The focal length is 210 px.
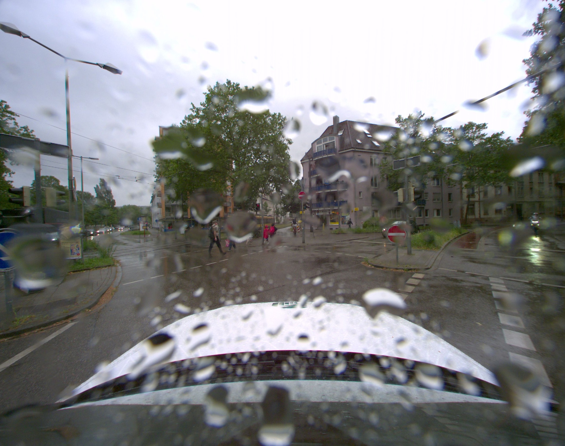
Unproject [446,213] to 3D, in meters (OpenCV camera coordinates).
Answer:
(28.73, -1.44, 37.85)

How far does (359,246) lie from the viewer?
7.56m

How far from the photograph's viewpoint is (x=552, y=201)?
1917 inches

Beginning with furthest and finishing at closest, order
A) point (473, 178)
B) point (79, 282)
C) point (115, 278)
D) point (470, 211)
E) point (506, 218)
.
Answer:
point (506, 218) > point (470, 211) > point (473, 178) > point (115, 278) > point (79, 282)

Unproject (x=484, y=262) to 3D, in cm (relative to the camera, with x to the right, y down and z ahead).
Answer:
(668, 135, 713)

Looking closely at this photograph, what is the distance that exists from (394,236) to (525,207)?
61051 millimetres

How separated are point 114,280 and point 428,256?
31.8ft

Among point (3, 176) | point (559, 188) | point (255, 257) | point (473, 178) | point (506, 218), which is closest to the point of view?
point (255, 257)

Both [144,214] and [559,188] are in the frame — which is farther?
[559,188]

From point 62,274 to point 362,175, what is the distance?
3334 cm

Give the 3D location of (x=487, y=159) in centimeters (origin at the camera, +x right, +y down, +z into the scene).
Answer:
(2831, -860, 2975)

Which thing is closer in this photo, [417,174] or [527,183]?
[417,174]

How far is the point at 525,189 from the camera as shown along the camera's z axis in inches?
1782

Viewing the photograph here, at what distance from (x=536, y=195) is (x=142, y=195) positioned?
7897 centimetres

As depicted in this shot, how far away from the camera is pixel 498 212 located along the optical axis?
42251 mm

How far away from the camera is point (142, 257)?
32813mm

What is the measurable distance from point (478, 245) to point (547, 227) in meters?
23.1

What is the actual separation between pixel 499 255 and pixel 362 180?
2523 cm

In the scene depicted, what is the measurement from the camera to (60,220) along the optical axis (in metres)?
3.82

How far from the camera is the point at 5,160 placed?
19.5m

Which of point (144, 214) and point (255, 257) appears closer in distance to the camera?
point (255, 257)

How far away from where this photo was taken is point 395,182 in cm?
2877

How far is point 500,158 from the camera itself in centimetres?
3007
